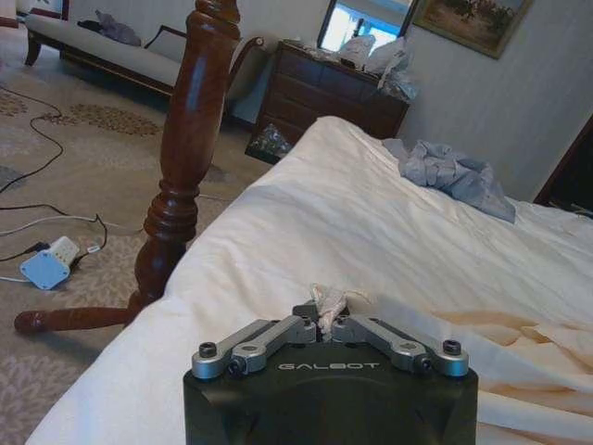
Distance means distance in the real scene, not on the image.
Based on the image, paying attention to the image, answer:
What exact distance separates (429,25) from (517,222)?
2.630m

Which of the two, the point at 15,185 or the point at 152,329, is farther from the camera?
the point at 15,185

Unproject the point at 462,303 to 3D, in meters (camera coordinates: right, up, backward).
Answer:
(0.224, -0.104, -0.498)

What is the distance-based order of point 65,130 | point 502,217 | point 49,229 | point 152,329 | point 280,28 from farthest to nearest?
point 280,28 > point 65,130 > point 49,229 > point 502,217 > point 152,329

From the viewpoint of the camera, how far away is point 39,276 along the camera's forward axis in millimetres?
1040

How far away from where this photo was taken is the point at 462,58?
3.195m

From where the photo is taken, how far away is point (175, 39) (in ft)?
11.013

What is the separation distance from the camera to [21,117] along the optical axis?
80.75 inches

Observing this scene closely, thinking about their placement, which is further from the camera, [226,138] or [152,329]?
[226,138]

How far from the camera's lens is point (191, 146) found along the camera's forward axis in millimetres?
657

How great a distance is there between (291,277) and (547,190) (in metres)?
3.848

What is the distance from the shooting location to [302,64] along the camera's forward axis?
2.922 m

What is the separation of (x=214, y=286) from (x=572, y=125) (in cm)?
400.4

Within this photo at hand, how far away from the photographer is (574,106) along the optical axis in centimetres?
321.2

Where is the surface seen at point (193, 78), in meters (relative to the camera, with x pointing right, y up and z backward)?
(-0.176, 0.248, -0.606)

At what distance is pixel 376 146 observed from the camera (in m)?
1.447

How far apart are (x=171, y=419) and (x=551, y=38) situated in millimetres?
3971

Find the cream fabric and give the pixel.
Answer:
[331, 298]
